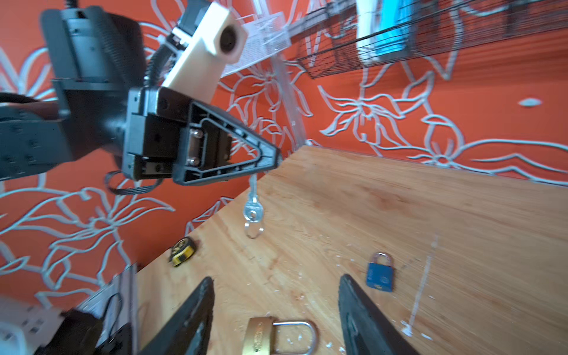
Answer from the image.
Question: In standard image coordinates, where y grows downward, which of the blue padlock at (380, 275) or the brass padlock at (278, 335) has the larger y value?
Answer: The brass padlock.

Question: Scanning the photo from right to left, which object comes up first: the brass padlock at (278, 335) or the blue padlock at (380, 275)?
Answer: The blue padlock.

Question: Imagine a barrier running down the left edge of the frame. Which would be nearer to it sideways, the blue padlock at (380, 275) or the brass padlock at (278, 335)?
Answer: The brass padlock.

